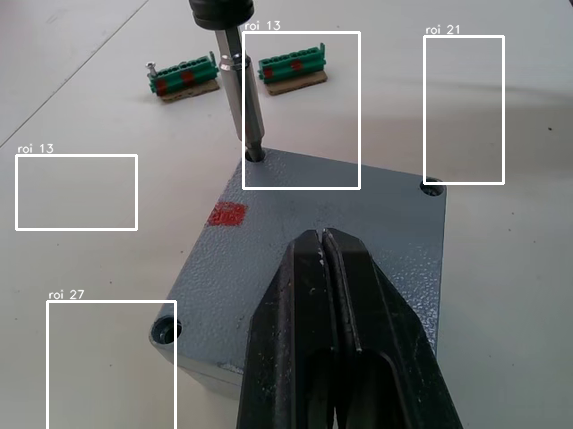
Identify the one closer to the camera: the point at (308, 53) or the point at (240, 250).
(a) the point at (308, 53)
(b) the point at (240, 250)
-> b
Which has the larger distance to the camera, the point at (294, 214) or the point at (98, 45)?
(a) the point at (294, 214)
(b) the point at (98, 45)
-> b
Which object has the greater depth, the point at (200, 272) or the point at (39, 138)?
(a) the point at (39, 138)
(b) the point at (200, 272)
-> a
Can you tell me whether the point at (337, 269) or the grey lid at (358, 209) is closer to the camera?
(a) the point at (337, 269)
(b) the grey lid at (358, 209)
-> a
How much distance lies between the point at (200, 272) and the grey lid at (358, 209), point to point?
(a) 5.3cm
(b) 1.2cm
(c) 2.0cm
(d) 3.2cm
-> a
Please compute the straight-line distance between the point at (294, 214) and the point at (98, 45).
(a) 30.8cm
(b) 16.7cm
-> a
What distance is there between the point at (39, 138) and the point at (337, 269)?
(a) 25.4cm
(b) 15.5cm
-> a
